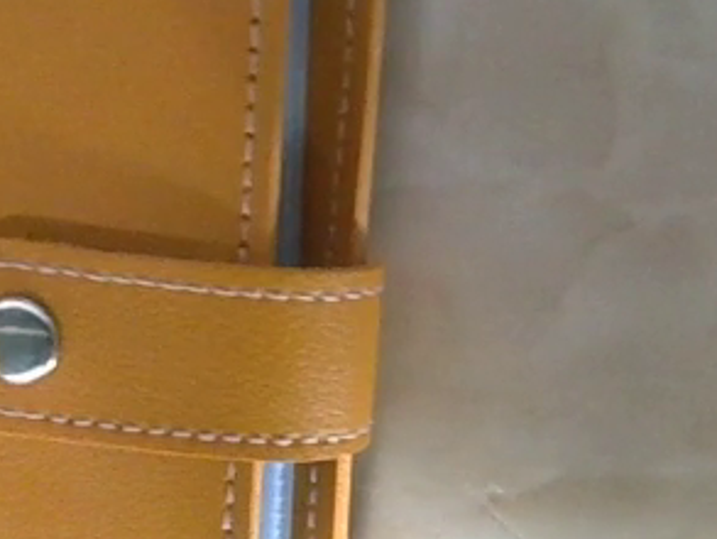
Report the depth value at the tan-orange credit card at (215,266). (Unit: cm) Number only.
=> Tan-orange credit card not found.
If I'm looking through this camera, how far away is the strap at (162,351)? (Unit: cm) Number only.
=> 10.4
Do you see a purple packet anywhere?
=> No.
